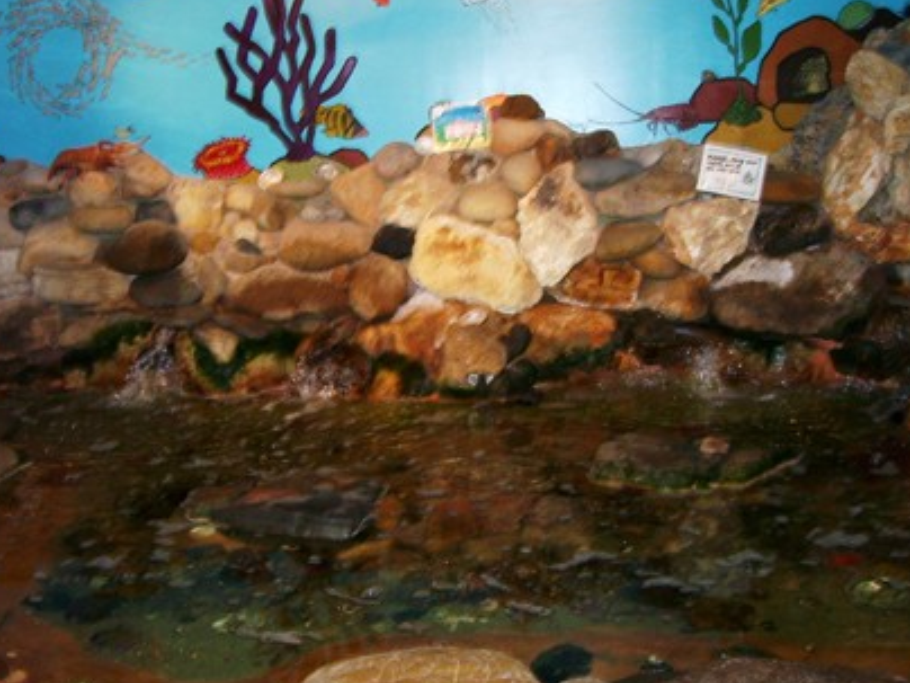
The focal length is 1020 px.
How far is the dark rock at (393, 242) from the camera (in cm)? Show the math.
Edge pixels: (373, 236), (413, 246)
Real span ≈ 27.3 cm
Span in the image = √((413 − 373)² + (246 − 236)²) = 41 px
Distance = focal length × real span / span in the image = 1020 × 27.3 / 41 = 679.2 cm
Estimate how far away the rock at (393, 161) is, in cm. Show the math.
Edge pixels: (377, 175), (413, 145)
Real span ≈ 31.3 cm
Span in the image = √((413 − 377)² + (175 − 145)²) = 47 px
Distance = focal length × real span / span in the image = 1020 × 31.3 / 47 = 679.3 cm
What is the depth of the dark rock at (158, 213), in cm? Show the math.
Edge pixels: (135, 211), (174, 214)
Real span ≈ 27.1 cm
Span in the image = √((174 − 135)² + (214 − 211)²) = 39 px
Distance = focal length × real span / span in the image = 1020 × 27.1 / 39 = 708.8 cm
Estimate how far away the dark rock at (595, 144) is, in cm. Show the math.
Edge pixels: (571, 148), (618, 139)
Real span ≈ 31.7 cm
Span in the image = √((618 − 571)² + (148 − 139)²) = 48 px
Distance = focal length × real span / span in the image = 1020 × 31.7 / 48 = 673.6 cm
